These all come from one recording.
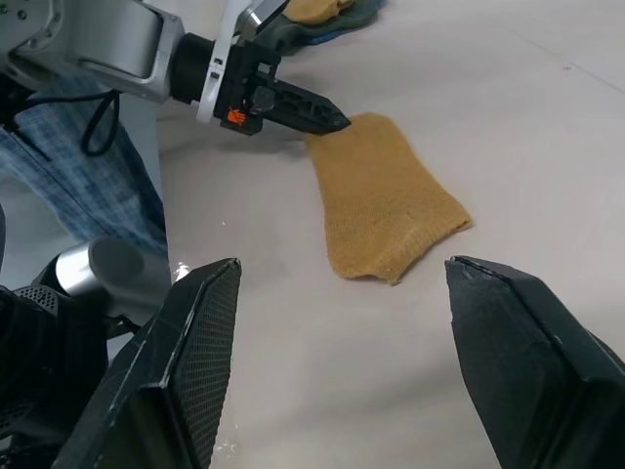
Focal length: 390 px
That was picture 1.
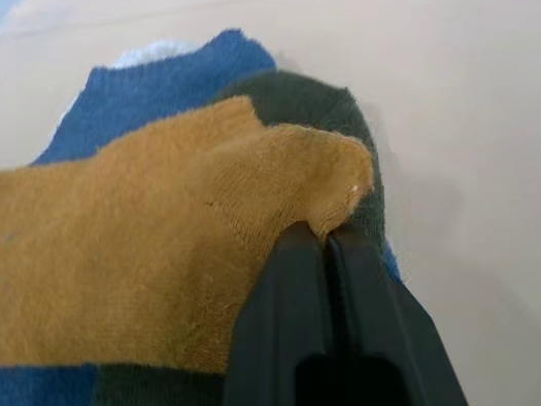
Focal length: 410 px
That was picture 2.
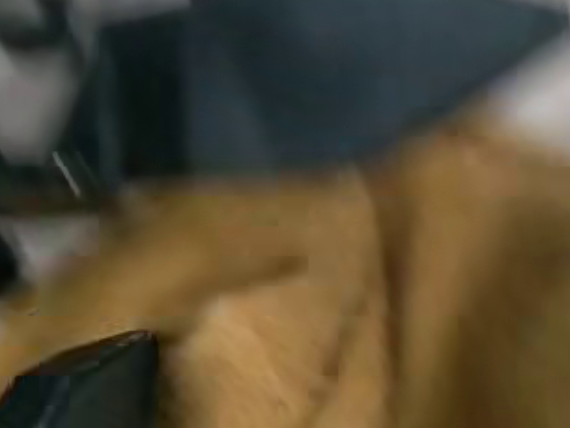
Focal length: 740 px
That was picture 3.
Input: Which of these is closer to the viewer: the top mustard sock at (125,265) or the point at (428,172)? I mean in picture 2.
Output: the top mustard sock at (125,265)
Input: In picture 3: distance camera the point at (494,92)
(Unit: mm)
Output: 87 mm
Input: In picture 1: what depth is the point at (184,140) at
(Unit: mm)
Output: 334 mm
